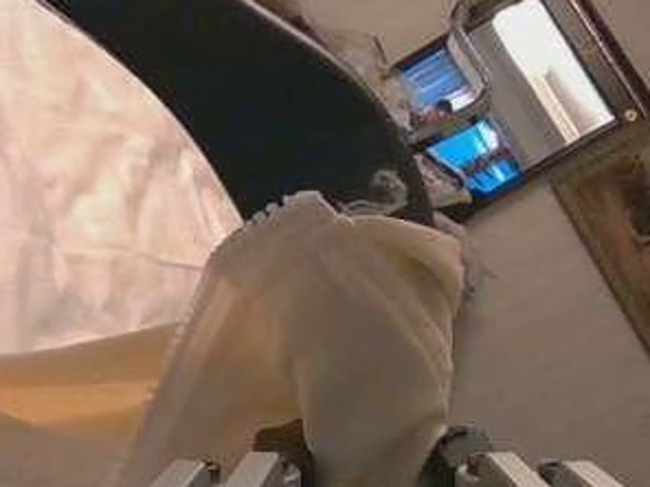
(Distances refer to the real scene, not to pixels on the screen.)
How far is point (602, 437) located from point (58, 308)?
10.303ft

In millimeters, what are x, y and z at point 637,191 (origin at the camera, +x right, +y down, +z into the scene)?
(1262, -209, 3467)

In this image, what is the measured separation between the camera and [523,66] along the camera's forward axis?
3534 millimetres

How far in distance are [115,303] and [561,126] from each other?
116.64 inches

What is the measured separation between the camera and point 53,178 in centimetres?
84.5

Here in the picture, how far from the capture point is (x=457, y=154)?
3542 millimetres

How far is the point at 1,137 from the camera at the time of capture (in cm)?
75.8

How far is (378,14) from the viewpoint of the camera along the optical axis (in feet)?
12.15

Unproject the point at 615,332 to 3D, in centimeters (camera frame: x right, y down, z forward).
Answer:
(117.3, 35.9, 346.3)

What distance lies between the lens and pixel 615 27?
352.6cm

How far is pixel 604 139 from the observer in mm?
3497

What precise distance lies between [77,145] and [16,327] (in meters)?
0.39

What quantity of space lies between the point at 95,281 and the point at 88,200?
132 millimetres

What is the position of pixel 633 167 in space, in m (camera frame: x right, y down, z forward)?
(1.247, -0.307, 3.475)

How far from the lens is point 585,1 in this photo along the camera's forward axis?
3497 mm

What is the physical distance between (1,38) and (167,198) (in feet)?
1.16

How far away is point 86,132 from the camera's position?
3.375ft
